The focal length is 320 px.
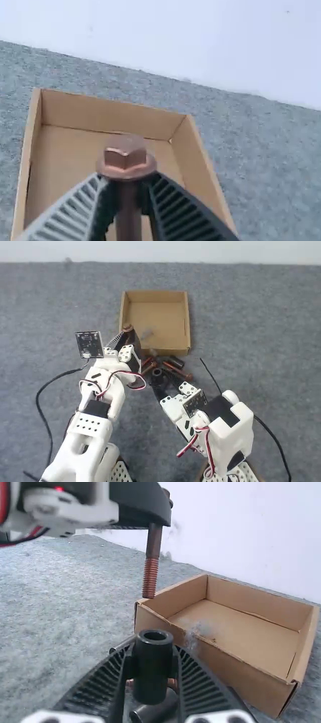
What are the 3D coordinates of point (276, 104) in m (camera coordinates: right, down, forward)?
(0.215, -0.030, 0.610)

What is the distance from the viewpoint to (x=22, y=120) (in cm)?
33.3

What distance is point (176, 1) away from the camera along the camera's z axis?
45.2cm

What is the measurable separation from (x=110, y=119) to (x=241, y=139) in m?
0.216

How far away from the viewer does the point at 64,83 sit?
1.399 feet

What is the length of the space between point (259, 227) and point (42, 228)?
32.4 cm

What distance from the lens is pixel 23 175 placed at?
0.772 ft

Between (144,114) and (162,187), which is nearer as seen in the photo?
(162,187)

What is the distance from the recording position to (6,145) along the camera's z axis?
11.71 inches

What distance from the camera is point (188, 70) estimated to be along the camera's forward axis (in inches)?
20.67

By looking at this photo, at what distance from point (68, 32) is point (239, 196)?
1.044 feet

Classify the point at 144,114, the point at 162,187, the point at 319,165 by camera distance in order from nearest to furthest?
the point at 162,187, the point at 144,114, the point at 319,165

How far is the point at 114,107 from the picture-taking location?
1.164 feet

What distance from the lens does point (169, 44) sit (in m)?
0.492

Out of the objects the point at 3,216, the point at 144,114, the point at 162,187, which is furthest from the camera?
the point at 144,114

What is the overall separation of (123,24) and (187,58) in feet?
0.366

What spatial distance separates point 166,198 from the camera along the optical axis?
0.106 m

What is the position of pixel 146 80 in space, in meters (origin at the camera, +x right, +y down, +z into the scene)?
(-0.023, -0.062, 0.511)

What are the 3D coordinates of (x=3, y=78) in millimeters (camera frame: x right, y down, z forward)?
(-184, -49, 383)

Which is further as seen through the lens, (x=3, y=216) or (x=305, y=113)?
(x=305, y=113)

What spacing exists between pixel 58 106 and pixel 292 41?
369 mm

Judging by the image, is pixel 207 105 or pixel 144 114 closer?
pixel 144 114

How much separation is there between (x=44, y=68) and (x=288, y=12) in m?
0.351
